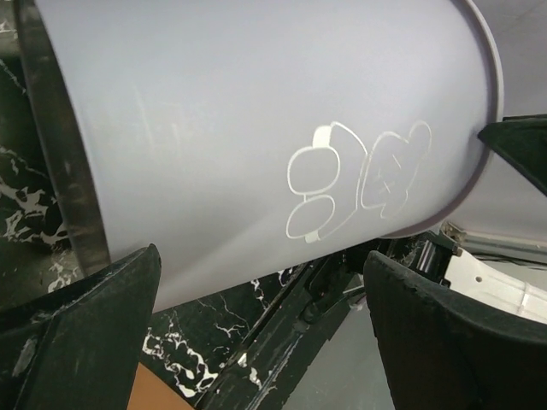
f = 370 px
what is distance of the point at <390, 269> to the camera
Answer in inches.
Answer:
Around 4.7 inches
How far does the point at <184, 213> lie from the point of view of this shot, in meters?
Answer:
Around 0.157 meters
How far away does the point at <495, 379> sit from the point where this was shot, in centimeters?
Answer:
Around 6.3 centimeters
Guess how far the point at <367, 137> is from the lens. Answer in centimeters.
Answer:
Around 20.3 centimeters
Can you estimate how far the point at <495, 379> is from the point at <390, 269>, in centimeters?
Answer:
Around 5.6 centimeters
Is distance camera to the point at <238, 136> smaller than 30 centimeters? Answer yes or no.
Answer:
Yes
